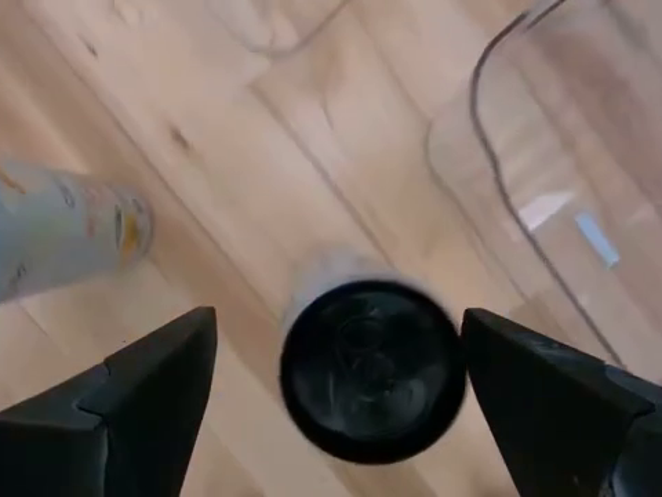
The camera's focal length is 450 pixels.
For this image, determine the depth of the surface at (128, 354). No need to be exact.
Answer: Roughly 3 in.
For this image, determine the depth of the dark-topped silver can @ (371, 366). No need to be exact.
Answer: Roughly 4 in.
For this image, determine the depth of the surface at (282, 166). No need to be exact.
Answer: Roughly 11 in.
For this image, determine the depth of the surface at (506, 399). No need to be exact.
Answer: Roughly 4 in.
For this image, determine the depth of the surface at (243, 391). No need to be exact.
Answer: Roughly 11 in.
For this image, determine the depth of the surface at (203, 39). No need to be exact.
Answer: Roughly 10 in.
